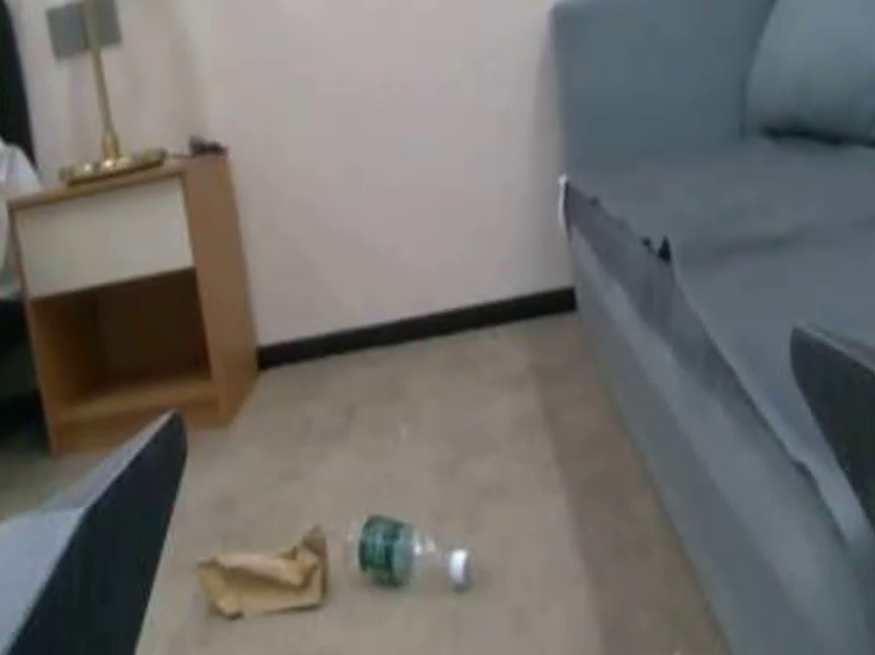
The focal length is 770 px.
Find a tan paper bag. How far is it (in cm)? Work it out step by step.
Location: (253, 584)
Endpoints: (207, 598), (327, 563)
Size in the image = sqrt((327 - 207)**2 + (598 - 563)**2) = 125 px
Physical size ~ 16.6 cm
Depth = focal length * physical size / size in the image = 770 * 16.6 / 125 = 102.3 cm
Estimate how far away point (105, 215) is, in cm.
155.9
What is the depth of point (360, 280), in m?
1.89
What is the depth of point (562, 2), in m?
1.69
